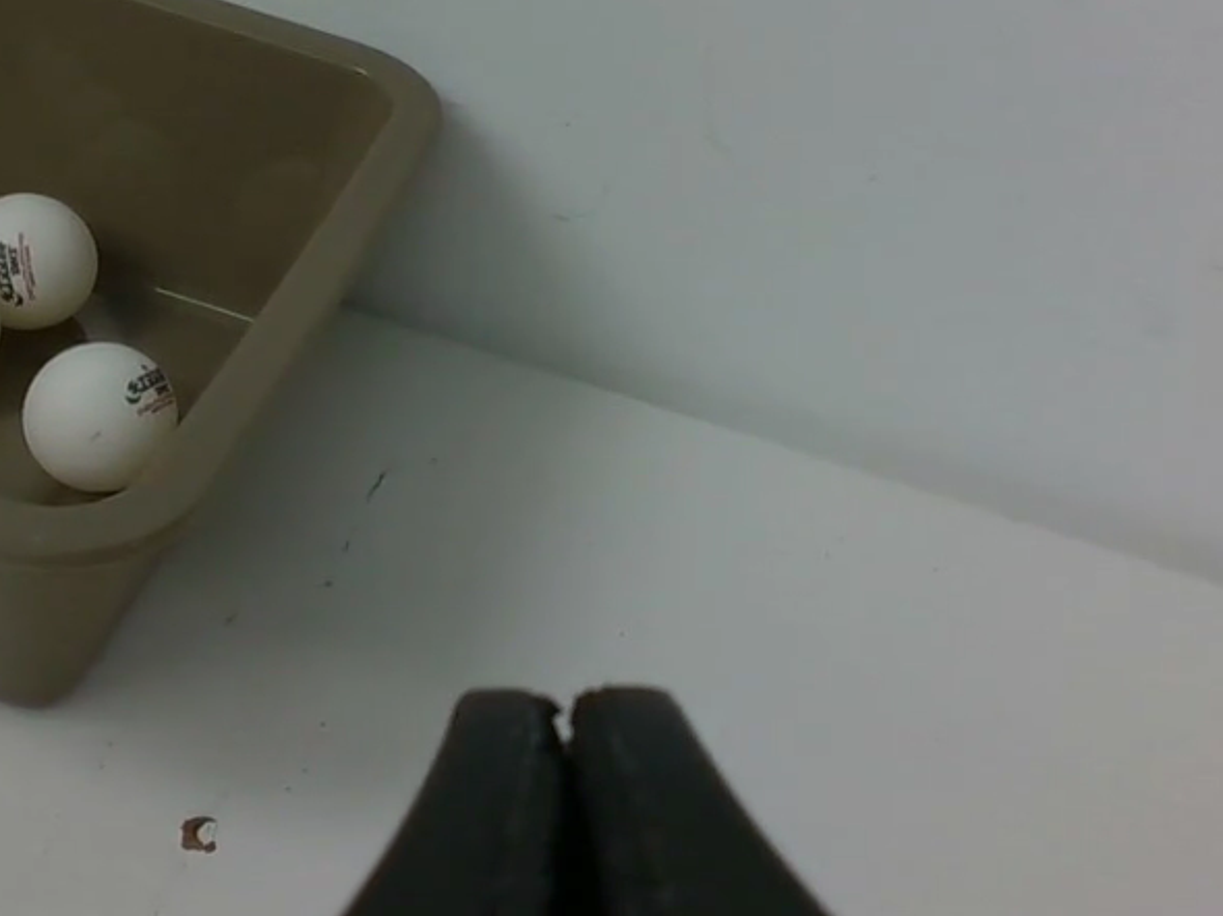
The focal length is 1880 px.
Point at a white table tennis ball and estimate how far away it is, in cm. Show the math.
Location: (102, 409)
Edges: (49, 471), (145, 356)
Apparent size = √((145 - 49)² + (471 - 356)²) = 150 px
Real size ≈ 3.9 cm
Depth = focal length · real size / apparent size = 1880 · 3.9 / 150 = 48.9 cm
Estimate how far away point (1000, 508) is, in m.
0.59
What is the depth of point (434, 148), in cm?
56.5
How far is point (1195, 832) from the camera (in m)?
0.49
